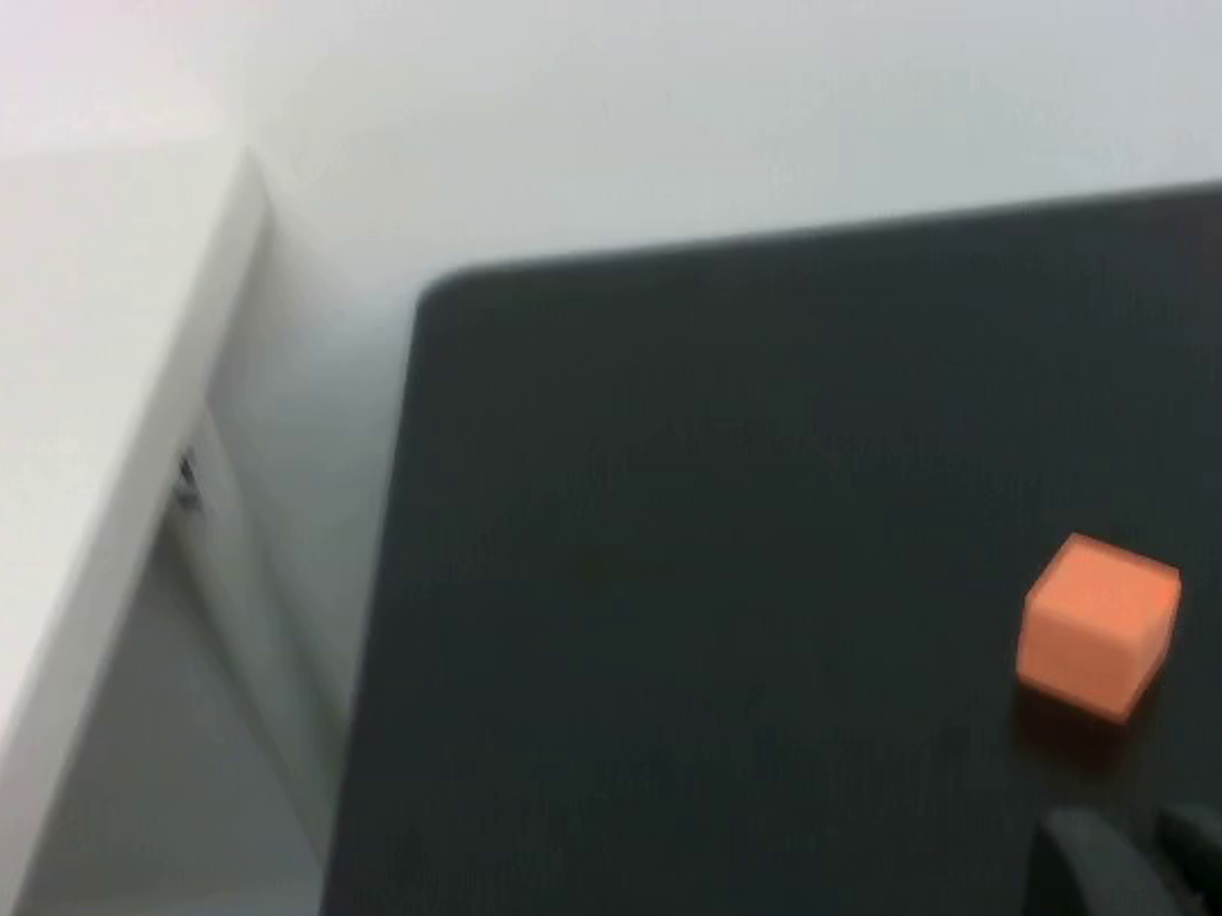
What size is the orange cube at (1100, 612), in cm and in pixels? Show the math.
True size ~ 5.4 cm
Edge pixels: (1065, 702), (1126, 551)
Apparent size = sqrt((1126 - 1065)**2 + (702 - 551)**2) = 163 px
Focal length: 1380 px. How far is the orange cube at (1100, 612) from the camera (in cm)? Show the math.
Distance from the camera = focal length * true size / apparent size = 1380 * 5.4 / 163 = 45.7 cm
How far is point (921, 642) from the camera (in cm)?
48.2
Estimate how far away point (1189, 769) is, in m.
0.431
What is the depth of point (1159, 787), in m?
0.427
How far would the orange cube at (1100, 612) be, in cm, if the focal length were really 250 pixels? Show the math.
Distance from the camera = focal length * true size / apparent size = 250 * 5.4 / 163 = 8.3 cm
